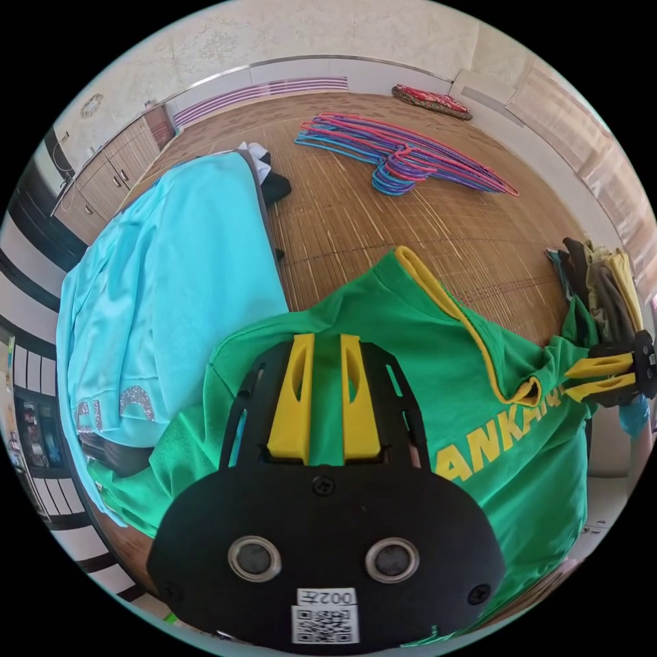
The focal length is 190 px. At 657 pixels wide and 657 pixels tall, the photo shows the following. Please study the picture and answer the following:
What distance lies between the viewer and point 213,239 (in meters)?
0.181

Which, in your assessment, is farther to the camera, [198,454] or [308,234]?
[308,234]

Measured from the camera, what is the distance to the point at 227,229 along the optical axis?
19.0 cm

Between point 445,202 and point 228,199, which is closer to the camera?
point 228,199

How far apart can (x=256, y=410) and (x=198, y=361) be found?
12.5 centimetres

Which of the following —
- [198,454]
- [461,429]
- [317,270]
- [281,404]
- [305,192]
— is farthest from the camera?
[305,192]

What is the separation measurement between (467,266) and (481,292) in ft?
0.153

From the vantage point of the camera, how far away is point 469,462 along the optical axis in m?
0.156

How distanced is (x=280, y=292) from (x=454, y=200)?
40.5 cm

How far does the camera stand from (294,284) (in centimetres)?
22.8

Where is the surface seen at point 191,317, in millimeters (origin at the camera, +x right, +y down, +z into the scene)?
(-140, -17, 160)

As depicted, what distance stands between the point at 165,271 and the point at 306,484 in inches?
9.48

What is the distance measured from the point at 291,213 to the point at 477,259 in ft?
1.027

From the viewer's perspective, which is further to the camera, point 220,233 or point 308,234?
point 308,234

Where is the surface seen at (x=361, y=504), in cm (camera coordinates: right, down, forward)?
(0.8, 4.7, 4.1)

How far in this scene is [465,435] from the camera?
166mm

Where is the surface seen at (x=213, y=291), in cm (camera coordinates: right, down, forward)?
(-12.3, -4.5, 17.3)

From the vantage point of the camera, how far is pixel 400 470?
4.9 centimetres

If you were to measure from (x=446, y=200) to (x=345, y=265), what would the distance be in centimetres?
29.2

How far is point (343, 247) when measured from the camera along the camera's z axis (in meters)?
0.246

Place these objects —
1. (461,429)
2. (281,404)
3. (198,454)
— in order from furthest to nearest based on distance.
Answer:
(461,429), (198,454), (281,404)

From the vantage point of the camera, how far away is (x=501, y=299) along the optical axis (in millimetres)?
231

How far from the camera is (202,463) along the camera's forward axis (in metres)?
0.108
